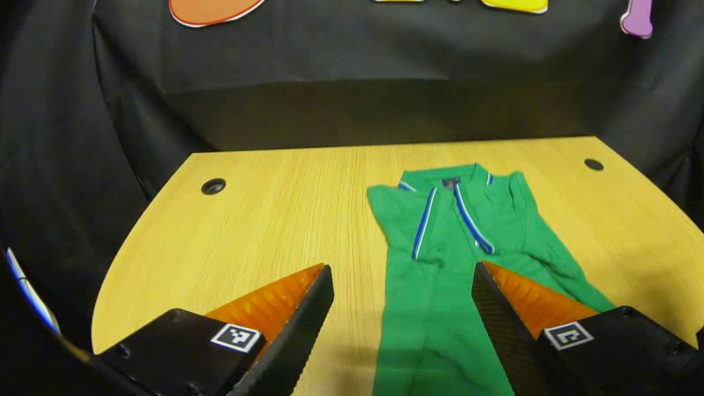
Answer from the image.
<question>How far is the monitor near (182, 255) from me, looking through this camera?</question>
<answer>I don't see the monitor anywhere in the frame.</answer>
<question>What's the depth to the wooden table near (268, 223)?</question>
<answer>448 mm</answer>
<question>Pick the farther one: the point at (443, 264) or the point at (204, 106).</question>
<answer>the point at (204, 106)</answer>
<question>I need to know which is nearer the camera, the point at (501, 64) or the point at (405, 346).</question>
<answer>the point at (405, 346)</answer>
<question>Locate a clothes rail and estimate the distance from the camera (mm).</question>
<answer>I don't see any clothes rail in this image.</answer>
